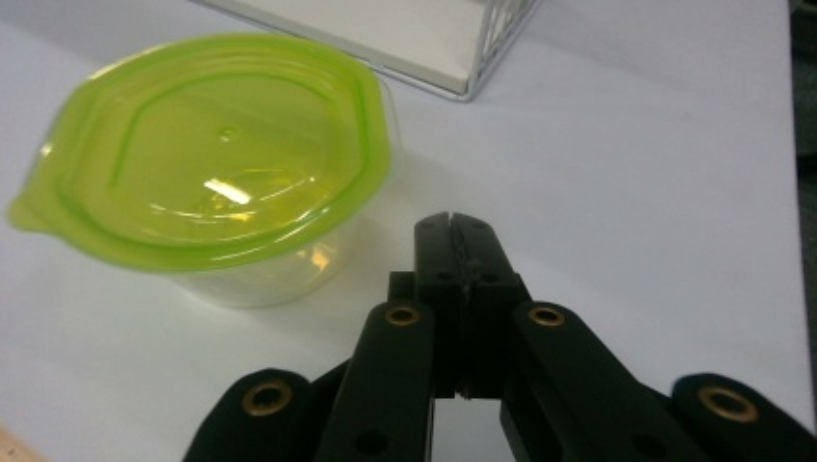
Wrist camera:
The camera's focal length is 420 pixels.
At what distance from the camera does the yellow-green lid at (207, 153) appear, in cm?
About 13.4 centimeters.
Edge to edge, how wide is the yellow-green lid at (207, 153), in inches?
About 4.0 inches.
